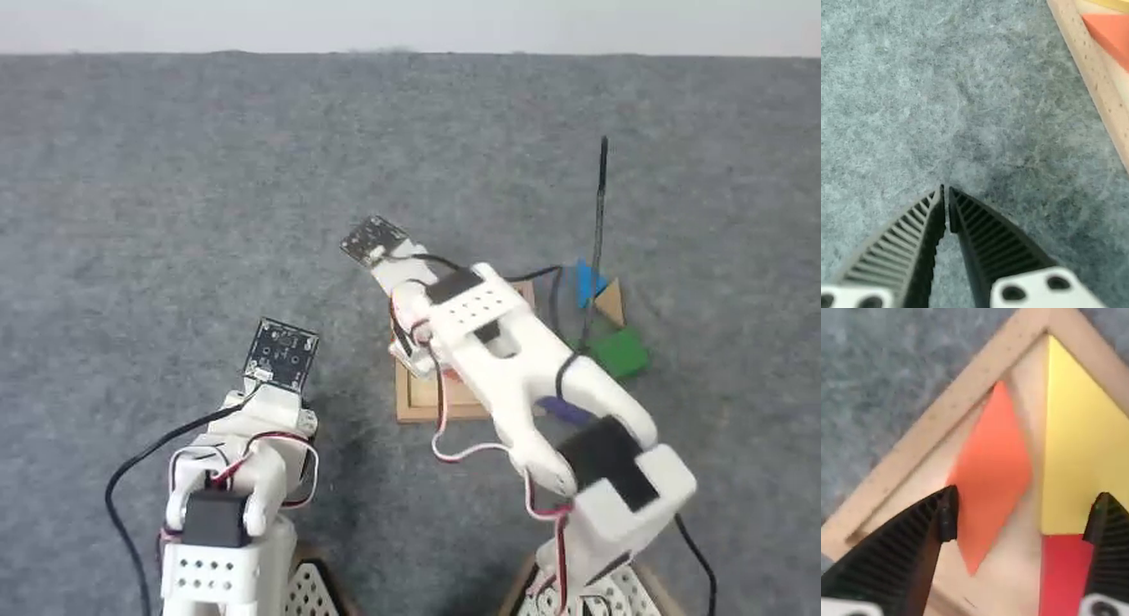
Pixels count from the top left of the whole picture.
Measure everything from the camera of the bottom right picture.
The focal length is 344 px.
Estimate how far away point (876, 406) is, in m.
0.13
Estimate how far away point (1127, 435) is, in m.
0.12
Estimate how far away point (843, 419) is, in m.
0.13
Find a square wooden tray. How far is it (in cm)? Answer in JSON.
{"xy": [977, 373], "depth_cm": 11.3}
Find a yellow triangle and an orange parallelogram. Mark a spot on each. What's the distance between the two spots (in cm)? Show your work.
Yellow triangle: pixel (1099, 441), depth ≈ 11.9 cm
Orange parallelogram: pixel (988, 471), depth ≈ 12.5 cm
Gap in the image plane ≈ 3.9 cm
Depth gap = 12.5 − 11.9 = 0.6 cm
Distance = √(gap in the image plane² + depth gap²) = √(3.9² + 0.6²) = 3.9 cm
